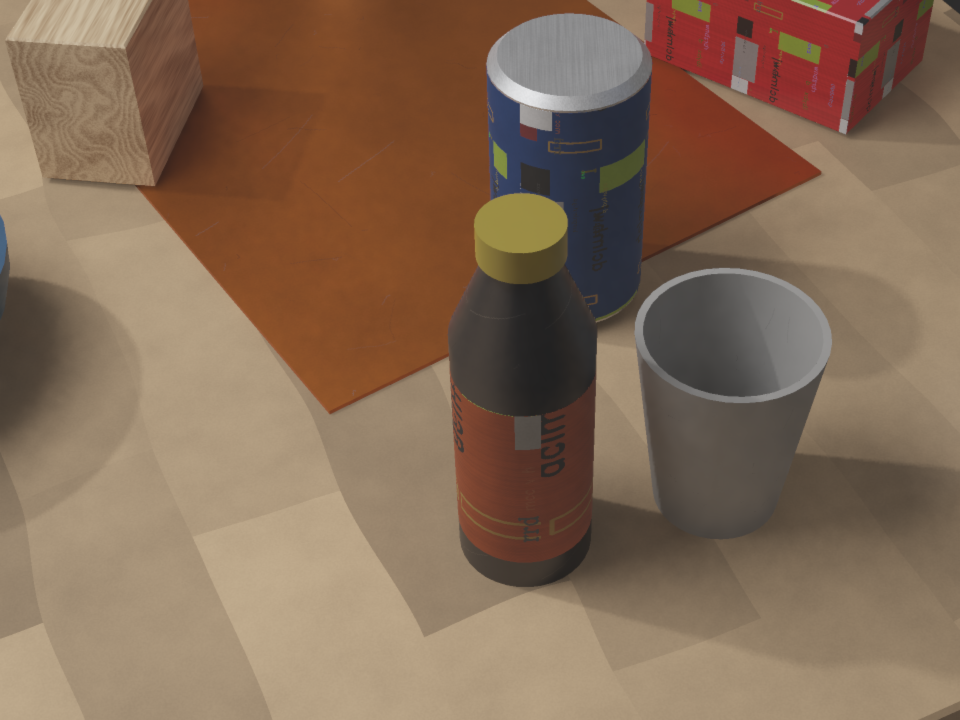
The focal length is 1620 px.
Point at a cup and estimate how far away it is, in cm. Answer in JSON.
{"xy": [726, 353], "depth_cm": 62.5}
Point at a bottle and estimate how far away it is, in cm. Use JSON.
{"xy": [523, 398], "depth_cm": 53.7}
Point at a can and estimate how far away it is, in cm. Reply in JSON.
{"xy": [577, 141], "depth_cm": 63.2}
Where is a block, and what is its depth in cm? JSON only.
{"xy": [105, 85], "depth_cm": 74.6}
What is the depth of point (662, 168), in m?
0.785
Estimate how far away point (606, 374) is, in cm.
68.8
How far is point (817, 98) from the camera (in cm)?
79.7
